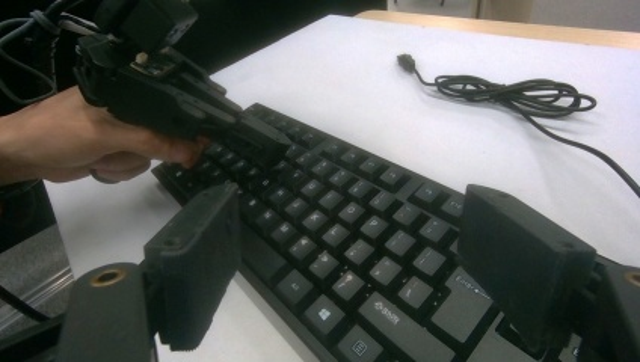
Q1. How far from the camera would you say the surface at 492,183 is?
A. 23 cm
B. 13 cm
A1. A.

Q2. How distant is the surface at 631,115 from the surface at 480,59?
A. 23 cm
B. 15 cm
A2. B.

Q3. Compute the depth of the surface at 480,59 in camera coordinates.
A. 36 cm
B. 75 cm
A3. A.

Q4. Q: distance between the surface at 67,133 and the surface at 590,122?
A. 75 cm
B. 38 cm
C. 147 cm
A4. B.

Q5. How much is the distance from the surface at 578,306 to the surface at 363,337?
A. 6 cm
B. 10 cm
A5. B.

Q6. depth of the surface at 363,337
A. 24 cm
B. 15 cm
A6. B.

